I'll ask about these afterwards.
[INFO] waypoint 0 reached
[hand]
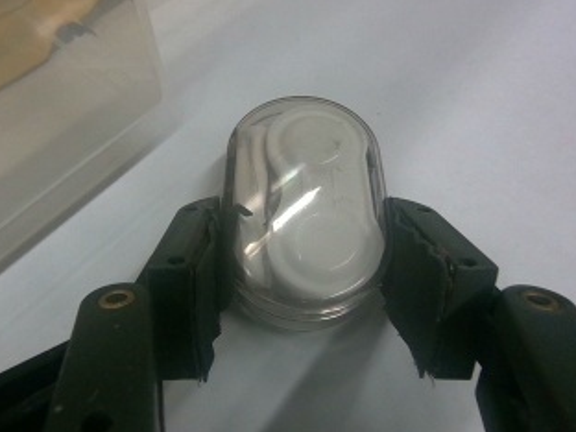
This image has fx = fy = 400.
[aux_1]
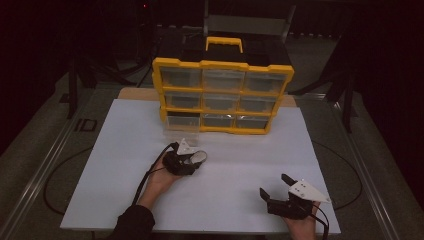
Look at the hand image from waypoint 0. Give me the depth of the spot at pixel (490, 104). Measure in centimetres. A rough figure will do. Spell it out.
Fifteen centimetres
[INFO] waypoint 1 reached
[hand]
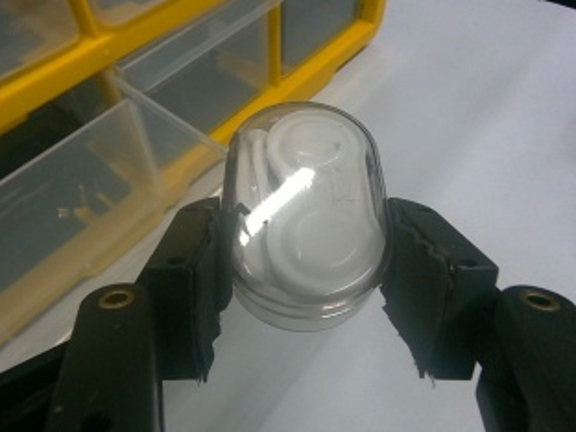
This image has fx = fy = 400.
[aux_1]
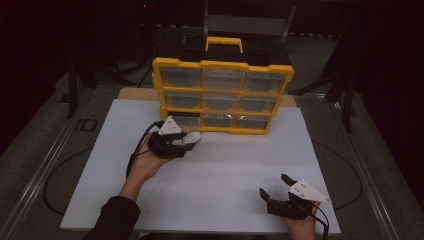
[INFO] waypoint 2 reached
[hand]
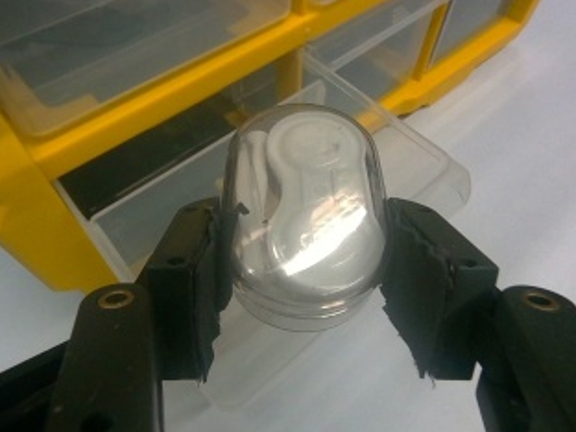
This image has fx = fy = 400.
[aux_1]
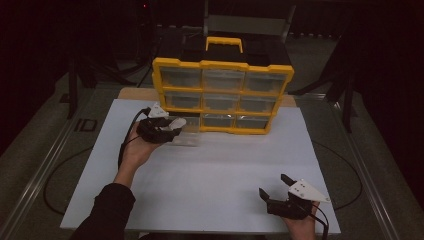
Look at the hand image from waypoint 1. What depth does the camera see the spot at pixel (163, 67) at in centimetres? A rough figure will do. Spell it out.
Nineteen centimetres
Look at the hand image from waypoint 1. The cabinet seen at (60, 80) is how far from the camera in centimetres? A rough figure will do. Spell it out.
Sixteen centimetres
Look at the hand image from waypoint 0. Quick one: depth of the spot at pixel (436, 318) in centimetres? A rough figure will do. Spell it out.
Seven centimetres
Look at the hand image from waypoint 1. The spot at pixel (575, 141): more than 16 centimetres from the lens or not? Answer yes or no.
Yes
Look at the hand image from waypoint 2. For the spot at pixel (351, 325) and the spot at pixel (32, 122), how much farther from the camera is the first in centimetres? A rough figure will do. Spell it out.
Ten centimetres
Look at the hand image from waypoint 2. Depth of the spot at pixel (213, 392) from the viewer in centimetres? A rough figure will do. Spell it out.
Eleven centimetres
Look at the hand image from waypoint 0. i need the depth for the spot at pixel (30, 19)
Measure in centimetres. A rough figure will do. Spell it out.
Fourteen centimetres
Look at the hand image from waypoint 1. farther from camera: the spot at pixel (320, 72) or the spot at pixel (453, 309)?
The spot at pixel (320, 72)
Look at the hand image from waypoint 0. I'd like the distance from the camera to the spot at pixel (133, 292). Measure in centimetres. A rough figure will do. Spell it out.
Seven centimetres
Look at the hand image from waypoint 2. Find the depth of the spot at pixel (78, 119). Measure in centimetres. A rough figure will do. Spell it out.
Thirteen centimetres
